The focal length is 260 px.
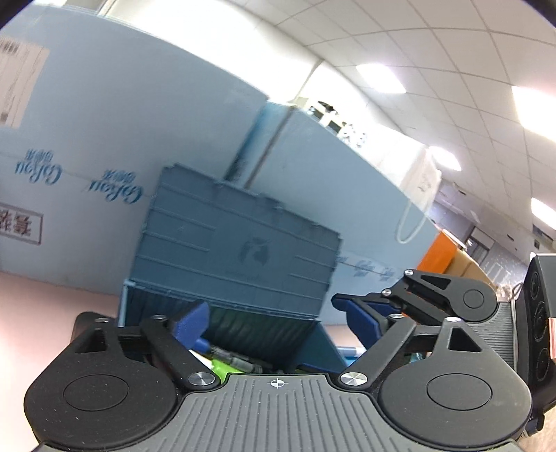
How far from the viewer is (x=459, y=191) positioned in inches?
198.99

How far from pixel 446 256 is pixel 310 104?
3.499 m

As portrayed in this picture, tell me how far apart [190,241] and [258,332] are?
121mm

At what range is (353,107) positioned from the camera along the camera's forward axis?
3.954m

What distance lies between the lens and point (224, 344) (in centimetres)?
24.7

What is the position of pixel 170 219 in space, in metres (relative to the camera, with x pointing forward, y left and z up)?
(0.191, 0.085, 0.016)

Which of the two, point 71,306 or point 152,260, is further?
point 71,306

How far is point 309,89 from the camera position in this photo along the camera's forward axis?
358.5cm

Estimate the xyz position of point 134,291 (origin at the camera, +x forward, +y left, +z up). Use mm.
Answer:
(181, 115, -40)

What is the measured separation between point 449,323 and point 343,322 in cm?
44.5

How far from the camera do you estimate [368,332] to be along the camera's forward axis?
11.4 centimetres

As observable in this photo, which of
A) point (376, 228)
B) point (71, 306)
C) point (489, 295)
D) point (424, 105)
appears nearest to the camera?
point (489, 295)

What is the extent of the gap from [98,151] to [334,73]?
4.439 metres

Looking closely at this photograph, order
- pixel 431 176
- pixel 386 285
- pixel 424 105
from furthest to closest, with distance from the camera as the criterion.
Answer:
pixel 424 105
pixel 386 285
pixel 431 176

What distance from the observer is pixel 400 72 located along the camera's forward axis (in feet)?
8.201

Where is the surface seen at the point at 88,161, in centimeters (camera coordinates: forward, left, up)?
(17.7, 17.0, 7.1)

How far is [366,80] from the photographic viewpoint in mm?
3393

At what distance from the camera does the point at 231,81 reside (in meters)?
0.202

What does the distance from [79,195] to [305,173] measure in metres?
0.230

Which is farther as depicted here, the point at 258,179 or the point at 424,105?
the point at 424,105

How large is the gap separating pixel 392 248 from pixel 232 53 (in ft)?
12.346

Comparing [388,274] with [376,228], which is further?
[388,274]

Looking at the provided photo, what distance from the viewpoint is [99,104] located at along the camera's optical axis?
15.6cm
